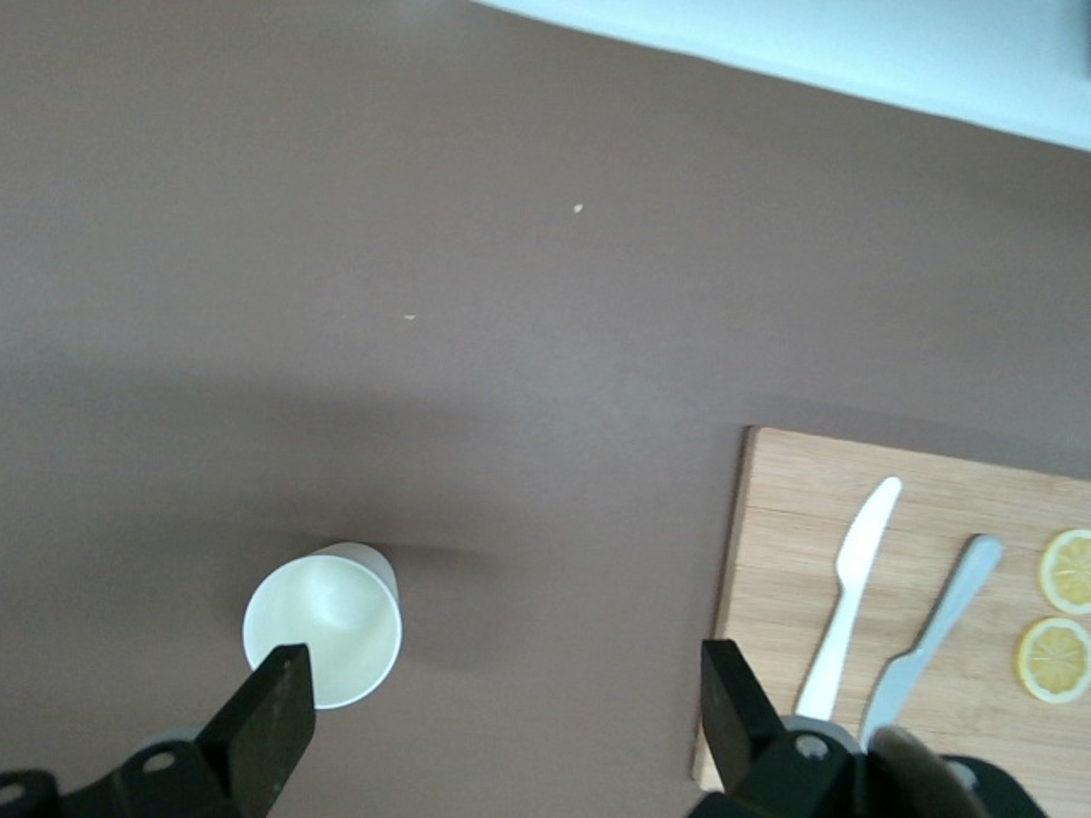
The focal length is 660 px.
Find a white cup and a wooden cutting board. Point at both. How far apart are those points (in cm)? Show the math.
White cup: pixel (331, 600), depth ≈ 40.0 cm
Wooden cutting board: pixel (805, 484), depth ≈ 42.6 cm
Difference in the image plane ≈ 30.6 cm
Depth difference = 42.6 - 40.0 = 2.6 cm
Distance = √(difference in the image plane² + depth difference²) = √(30.6² + 2.6²) = 30.7 cm
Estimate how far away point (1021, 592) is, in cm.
44.4
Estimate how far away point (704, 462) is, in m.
0.433
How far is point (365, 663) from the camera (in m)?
0.349
